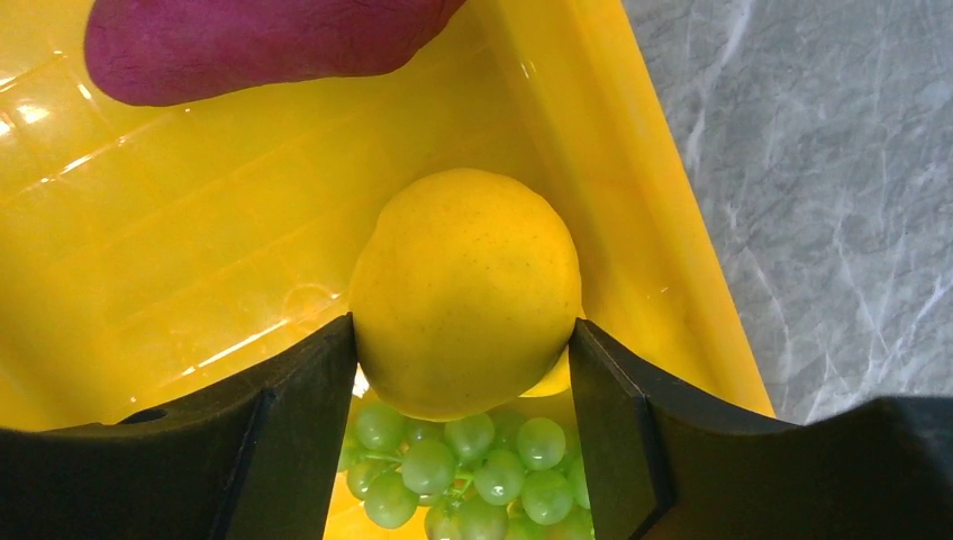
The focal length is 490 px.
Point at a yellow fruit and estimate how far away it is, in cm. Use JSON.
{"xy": [468, 287], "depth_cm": 11.5}
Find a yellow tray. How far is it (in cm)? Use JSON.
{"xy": [190, 213], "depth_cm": 17.1}
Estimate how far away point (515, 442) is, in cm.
17.6
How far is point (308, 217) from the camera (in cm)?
17.5
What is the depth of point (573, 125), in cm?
15.1
